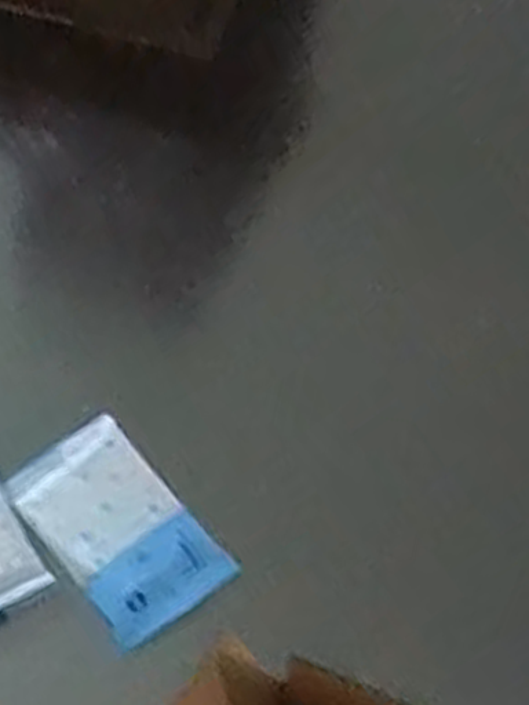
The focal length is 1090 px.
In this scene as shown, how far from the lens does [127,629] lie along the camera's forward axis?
2.077ft

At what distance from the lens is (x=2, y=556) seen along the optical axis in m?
0.633

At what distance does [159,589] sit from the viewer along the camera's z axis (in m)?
0.641

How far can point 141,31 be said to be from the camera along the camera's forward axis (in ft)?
2.803
